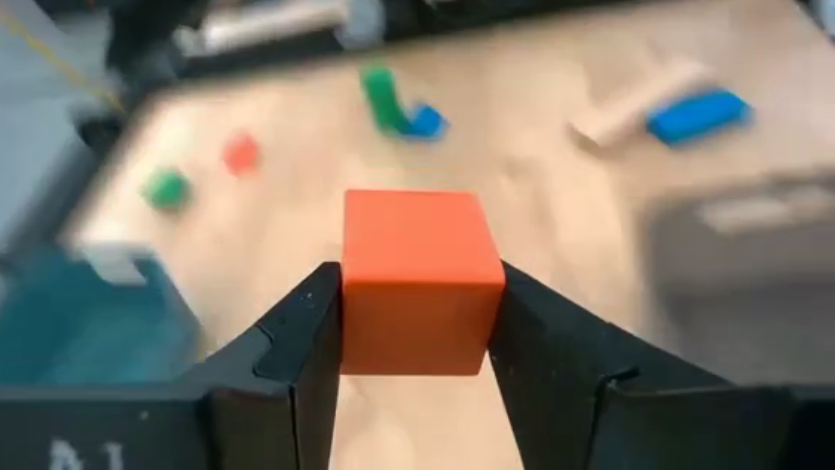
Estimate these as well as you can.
Hey, how wide's the cube? -> Close to 3.0 cm.
What is the distance between the camera and the cube? -> That's 9.3 cm.
